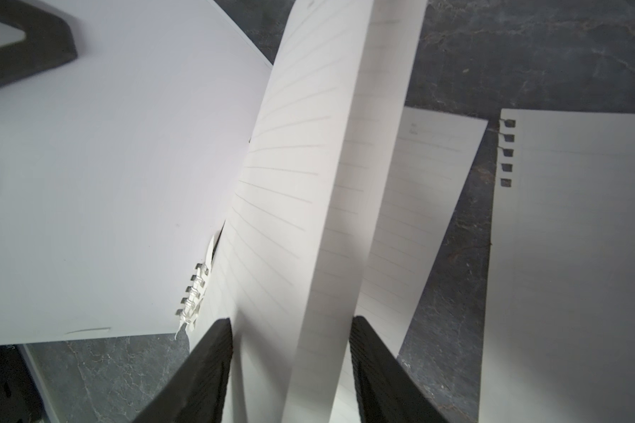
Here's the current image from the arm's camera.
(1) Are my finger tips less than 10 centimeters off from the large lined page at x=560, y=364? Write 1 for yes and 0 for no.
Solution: 0
